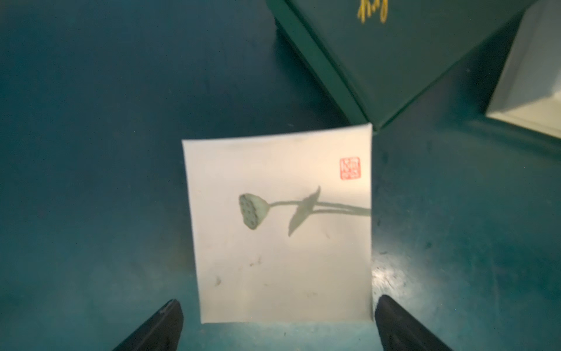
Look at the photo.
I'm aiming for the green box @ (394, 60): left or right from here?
My answer: right.
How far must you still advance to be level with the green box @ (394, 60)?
Still 3.4 cm.
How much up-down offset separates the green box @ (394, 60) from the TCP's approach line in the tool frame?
That's 9.5 cm up, gripper frame.
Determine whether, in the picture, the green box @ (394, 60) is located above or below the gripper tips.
In the picture, the green box @ (394, 60) is above the gripper tips.
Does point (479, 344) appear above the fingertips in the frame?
No.
